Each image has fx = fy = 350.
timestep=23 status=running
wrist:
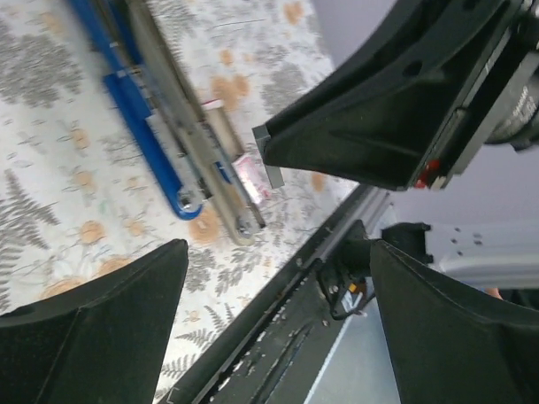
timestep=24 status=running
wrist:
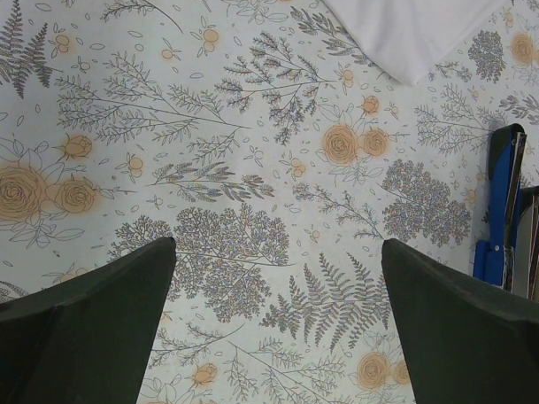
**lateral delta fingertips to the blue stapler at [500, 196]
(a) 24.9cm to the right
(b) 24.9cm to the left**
(a)

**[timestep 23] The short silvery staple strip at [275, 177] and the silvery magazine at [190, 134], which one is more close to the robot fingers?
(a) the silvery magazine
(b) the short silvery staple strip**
(b)

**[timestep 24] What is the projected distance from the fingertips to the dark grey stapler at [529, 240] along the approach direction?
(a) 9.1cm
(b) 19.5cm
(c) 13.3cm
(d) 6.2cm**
(c)

